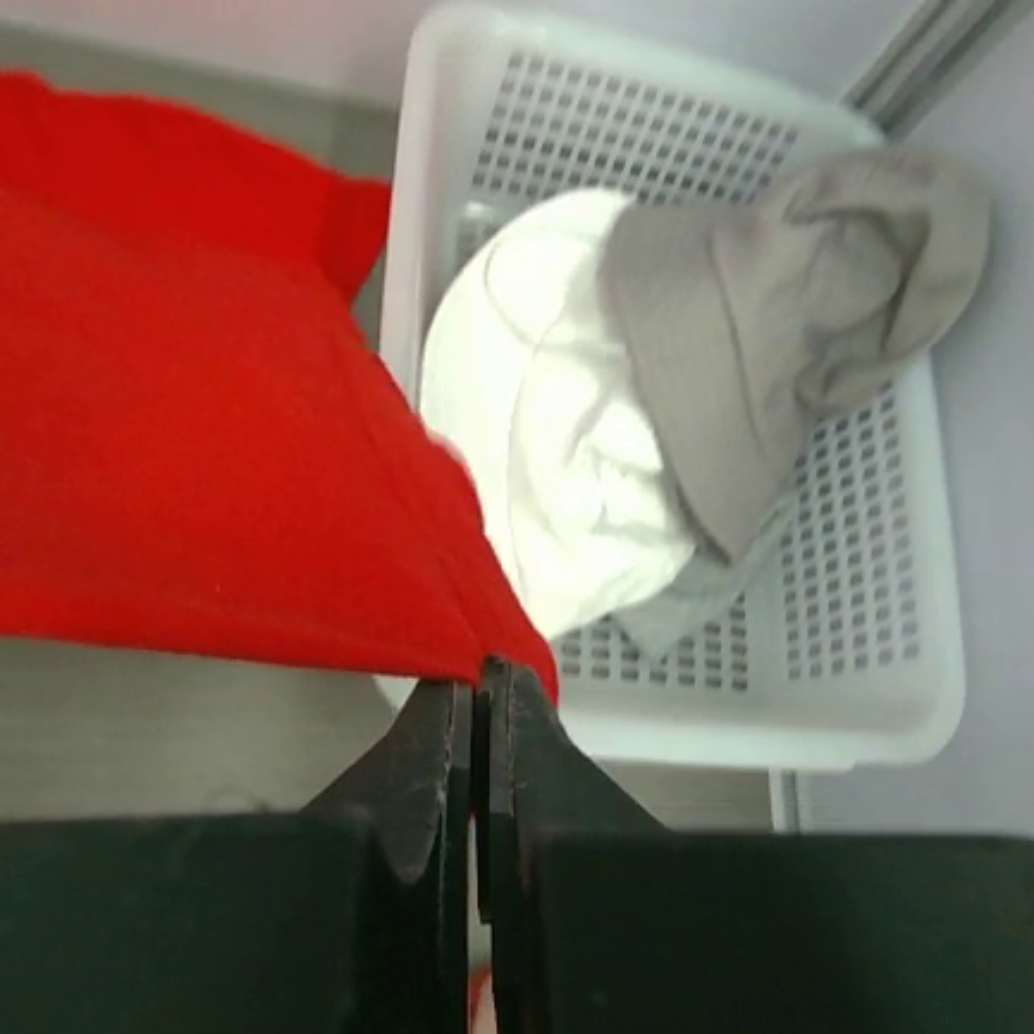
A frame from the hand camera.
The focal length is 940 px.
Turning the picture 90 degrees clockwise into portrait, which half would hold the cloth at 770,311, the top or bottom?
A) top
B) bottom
B)

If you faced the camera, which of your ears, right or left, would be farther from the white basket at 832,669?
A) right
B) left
A)

